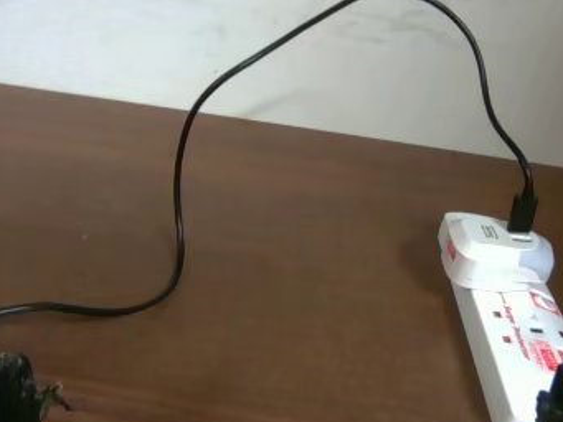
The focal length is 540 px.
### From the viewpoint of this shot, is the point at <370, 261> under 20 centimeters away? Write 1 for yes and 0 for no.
0

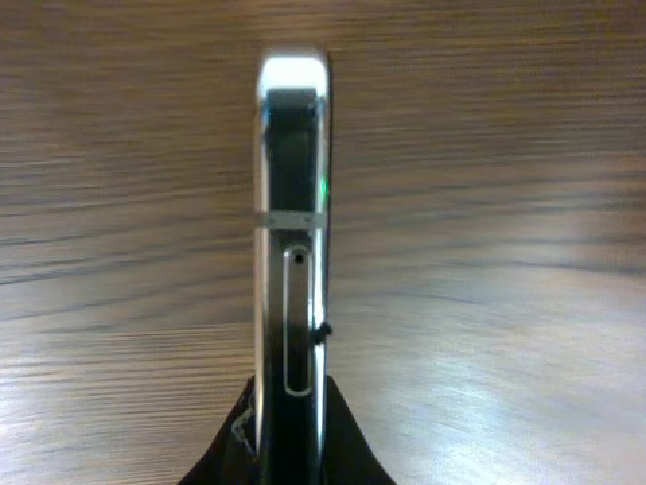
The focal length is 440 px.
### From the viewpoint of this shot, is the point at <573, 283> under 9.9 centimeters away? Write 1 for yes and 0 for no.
0

